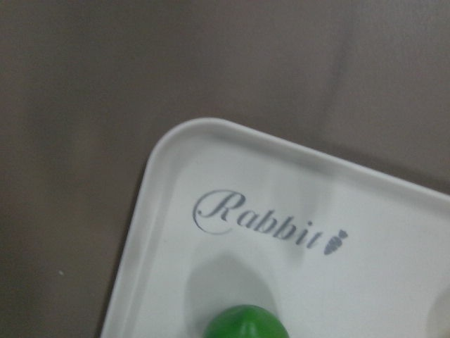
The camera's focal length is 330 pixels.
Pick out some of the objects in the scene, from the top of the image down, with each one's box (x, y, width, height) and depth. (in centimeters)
- white tray: [101, 118, 349, 220], 18.9 cm
- green lime: [203, 305, 86, 33], 16.7 cm

